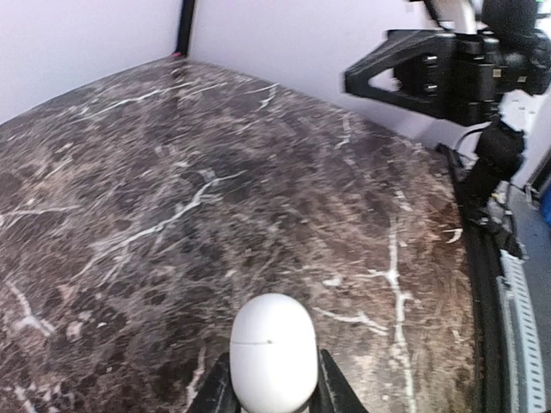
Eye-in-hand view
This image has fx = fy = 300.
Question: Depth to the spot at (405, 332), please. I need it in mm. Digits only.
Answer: 232

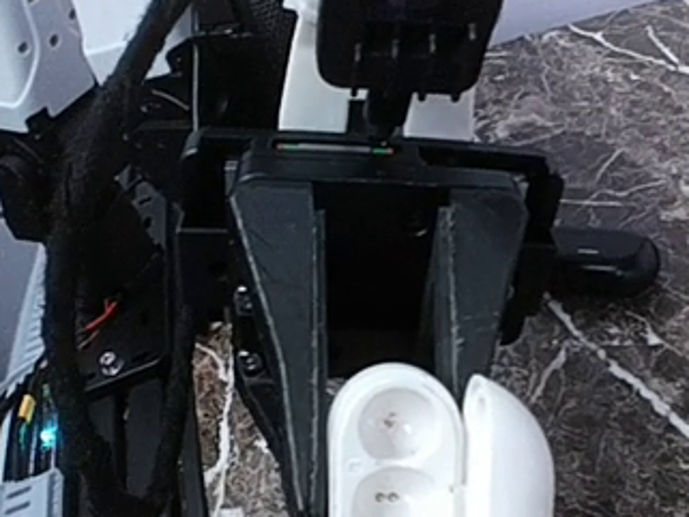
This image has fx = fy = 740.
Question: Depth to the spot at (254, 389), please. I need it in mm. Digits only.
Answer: 184

